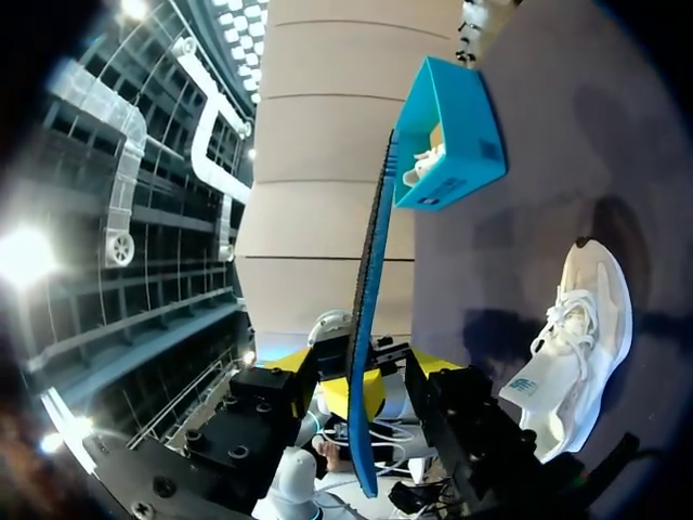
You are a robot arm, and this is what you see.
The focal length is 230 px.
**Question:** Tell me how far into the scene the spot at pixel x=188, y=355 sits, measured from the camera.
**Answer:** 16.4 feet

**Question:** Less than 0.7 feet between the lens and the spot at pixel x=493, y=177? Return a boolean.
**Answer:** False

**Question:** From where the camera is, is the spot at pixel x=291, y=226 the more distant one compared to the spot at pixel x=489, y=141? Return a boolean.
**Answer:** True

